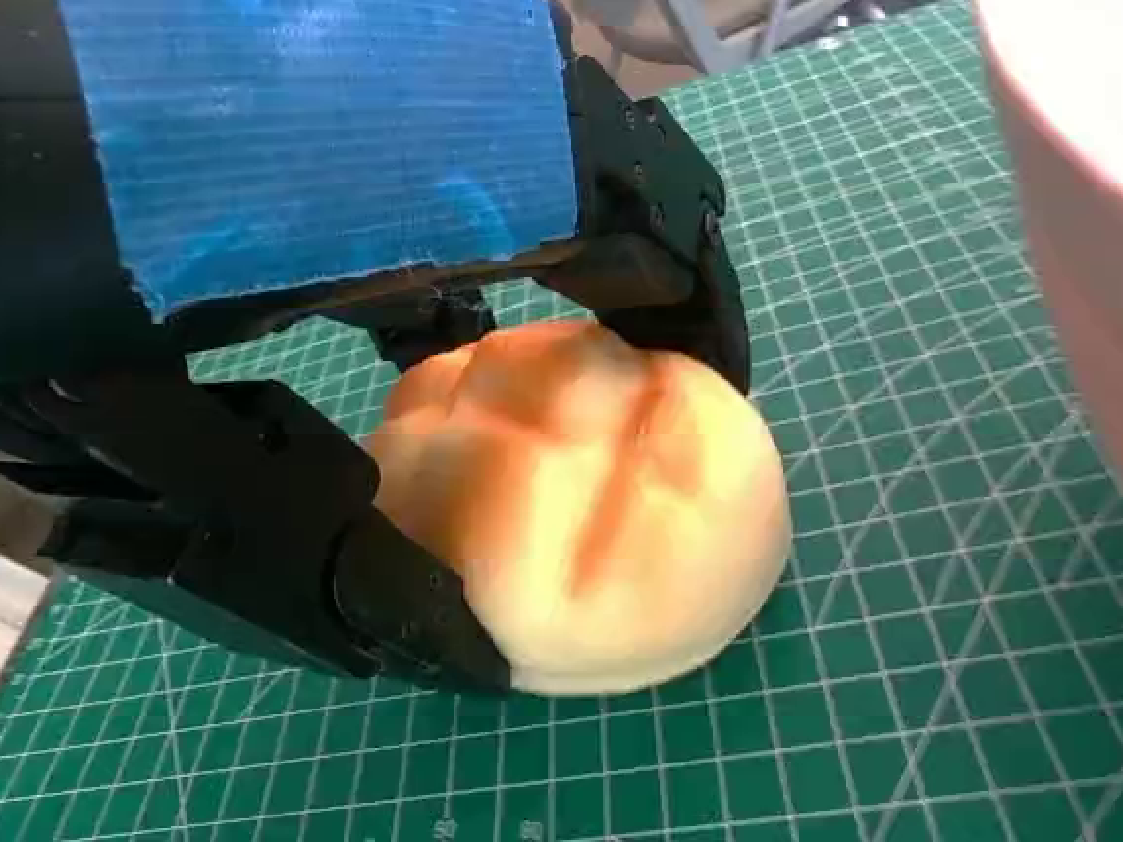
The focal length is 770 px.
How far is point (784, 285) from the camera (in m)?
0.202
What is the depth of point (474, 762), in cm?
13.8
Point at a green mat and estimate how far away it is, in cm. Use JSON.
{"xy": [925, 685], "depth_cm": 12.3}
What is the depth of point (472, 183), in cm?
7.1
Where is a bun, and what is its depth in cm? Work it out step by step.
Pixel: (582, 499)
Endpoints: (479, 341), (714, 654)
Span in the image = sqrt((714 - 479)^2 + (654 - 341)^2) = 391 px
Real span ≈ 6.4 cm
Depth = focal length * real span / span in the image = 770 * 6.4 / 391 = 12.6 cm
